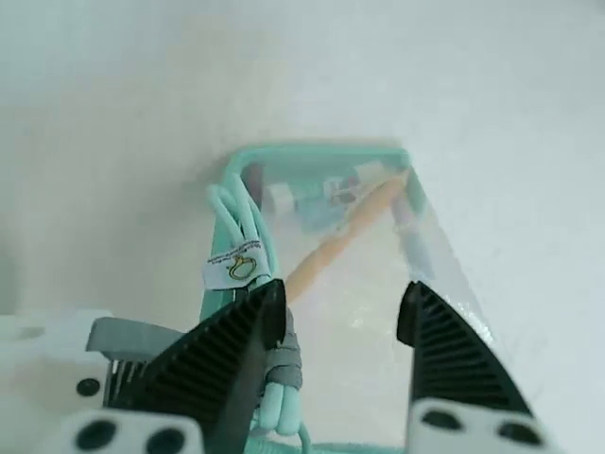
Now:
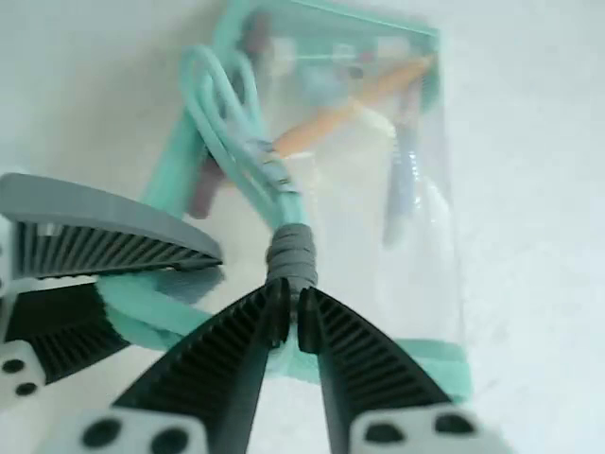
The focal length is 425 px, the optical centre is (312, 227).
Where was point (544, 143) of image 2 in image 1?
[564, 195]
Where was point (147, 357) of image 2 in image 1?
hidden
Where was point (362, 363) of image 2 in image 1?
on the gripper
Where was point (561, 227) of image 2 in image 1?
[590, 269]
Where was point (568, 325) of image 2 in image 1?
out of view
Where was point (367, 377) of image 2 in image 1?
on the gripper
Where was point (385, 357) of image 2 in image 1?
on the gripper
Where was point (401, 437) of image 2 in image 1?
on the gripper
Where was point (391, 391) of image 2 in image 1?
on the gripper
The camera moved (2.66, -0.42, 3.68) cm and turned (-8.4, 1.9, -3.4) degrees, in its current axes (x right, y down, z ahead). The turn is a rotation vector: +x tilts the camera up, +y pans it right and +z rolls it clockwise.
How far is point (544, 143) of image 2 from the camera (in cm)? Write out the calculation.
Same point in image 1: (564, 195)
Lens distortion: small
Without the rotation = (564, 195) rotated by (8.4, -1.9, 3.4) degrees = (553, 147)
Shift in x = 553 - 544 = 9 px, too small to triangulate
Depth ~ 28.8 cm
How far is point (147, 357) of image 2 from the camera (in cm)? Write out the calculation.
Same point in image 1: hidden, so can't triangulate
Depth ~ 26.4 cm
